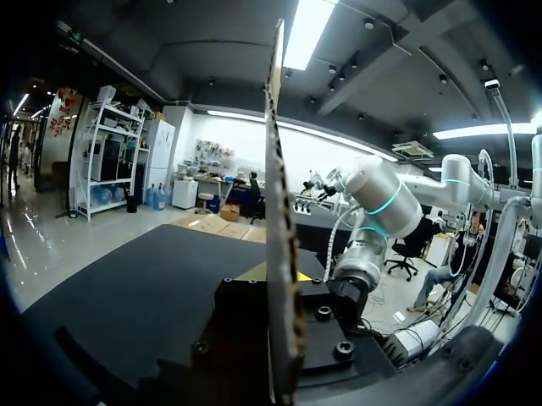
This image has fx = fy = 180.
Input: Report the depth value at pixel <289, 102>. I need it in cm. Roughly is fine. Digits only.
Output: 428
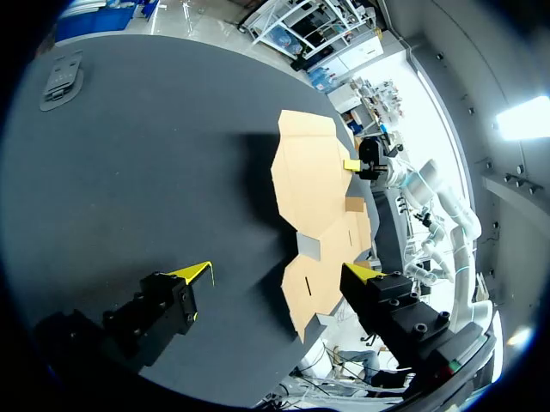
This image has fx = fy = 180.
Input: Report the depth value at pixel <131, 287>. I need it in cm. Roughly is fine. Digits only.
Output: 12
